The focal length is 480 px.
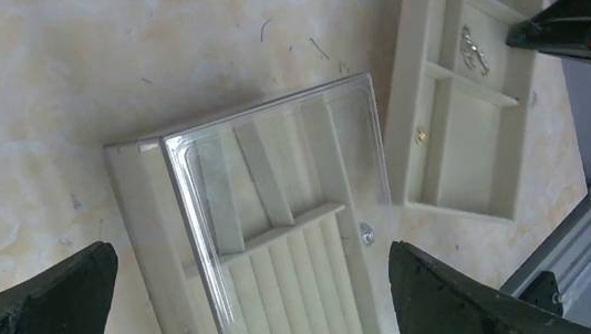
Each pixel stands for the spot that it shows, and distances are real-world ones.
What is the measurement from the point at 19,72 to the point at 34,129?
34 millimetres

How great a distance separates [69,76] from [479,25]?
1.102 ft

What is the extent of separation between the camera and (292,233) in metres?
0.31

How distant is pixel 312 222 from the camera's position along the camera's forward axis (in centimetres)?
32.1

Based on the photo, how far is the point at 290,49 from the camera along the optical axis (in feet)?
1.26

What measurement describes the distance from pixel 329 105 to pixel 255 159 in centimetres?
6.3

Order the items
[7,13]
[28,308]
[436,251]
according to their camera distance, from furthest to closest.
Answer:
[436,251], [7,13], [28,308]

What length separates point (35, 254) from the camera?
268 mm

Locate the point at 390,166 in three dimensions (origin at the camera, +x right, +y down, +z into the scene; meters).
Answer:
(0.072, 0.000, 0.381)

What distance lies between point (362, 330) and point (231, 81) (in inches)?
8.21

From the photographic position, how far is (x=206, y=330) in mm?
266

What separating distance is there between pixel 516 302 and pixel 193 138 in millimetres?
159

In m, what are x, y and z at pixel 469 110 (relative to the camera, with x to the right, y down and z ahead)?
(0.148, -0.048, 0.427)

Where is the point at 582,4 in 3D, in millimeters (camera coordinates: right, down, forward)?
(222, -126, 399)

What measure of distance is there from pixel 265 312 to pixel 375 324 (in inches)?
3.94

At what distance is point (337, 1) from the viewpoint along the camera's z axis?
0.41 meters

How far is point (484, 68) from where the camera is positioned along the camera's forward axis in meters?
0.43

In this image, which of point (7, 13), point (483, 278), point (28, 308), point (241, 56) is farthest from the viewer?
point (483, 278)

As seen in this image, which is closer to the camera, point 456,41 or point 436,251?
point 456,41

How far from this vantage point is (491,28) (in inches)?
17.25

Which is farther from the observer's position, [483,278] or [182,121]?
[483,278]

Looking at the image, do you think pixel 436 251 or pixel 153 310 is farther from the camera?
pixel 436 251

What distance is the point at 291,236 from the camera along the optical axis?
1.024ft
